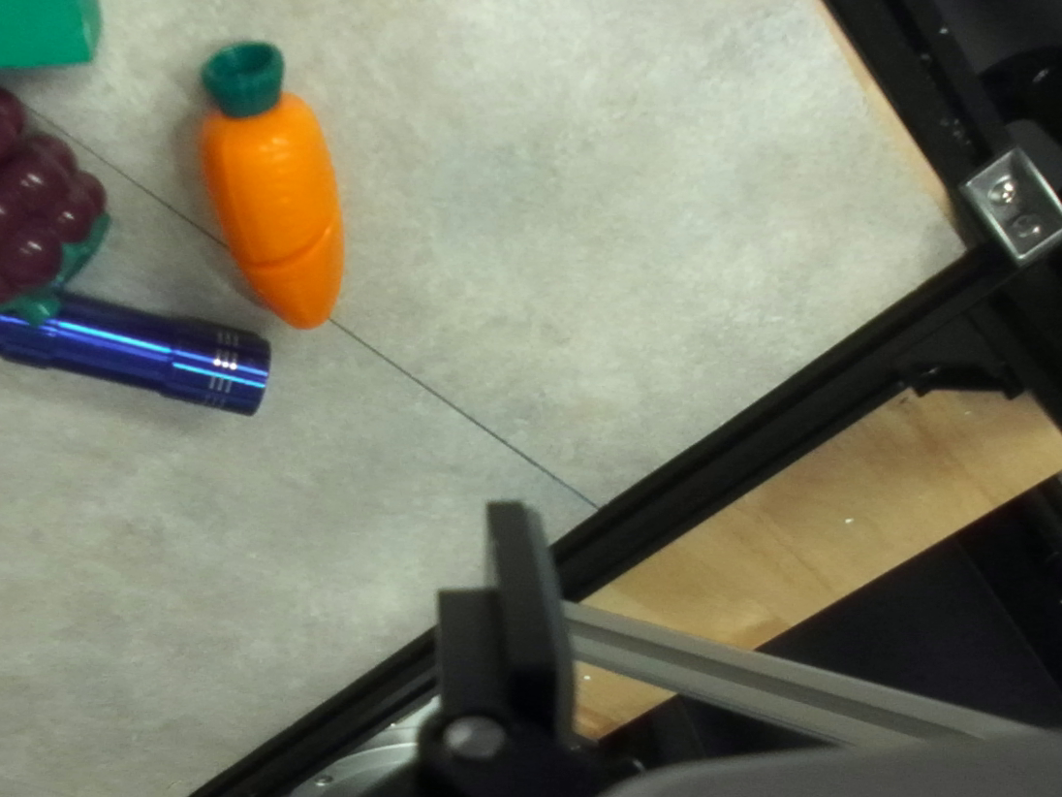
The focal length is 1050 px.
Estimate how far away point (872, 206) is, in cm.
33.5
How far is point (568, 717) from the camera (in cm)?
11.7
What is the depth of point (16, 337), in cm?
30.0
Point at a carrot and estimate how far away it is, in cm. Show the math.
Position in the image: (268, 172)
Endpoints: (227, 48), (319, 324)
Apparent size = √((319 − 227)² + (324 − 48)²) = 291 px
True size ≈ 7.9 cm
Depth = focal length × true size / apparent size = 1050 × 7.9 / 291 = 28.5 cm
